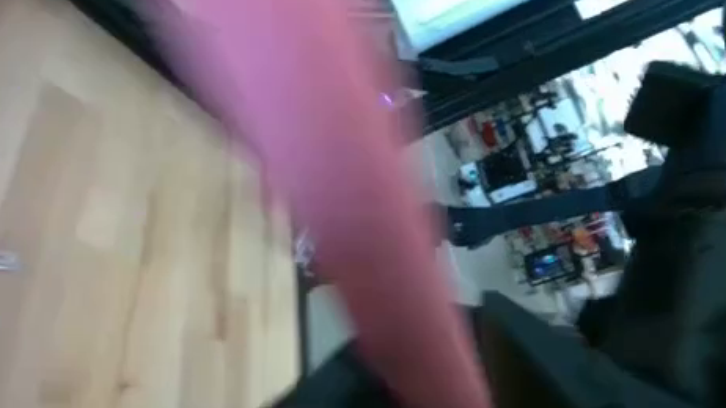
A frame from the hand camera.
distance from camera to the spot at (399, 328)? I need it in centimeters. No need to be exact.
Its depth is about 7 cm.
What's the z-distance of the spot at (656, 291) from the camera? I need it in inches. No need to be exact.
I'd estimate 5 in.
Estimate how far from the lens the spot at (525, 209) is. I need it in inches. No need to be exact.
Estimated at 26 in.
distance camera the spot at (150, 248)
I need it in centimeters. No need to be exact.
38 cm from the camera.
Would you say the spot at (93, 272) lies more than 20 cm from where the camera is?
Yes.
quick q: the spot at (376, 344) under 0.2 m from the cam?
Yes.
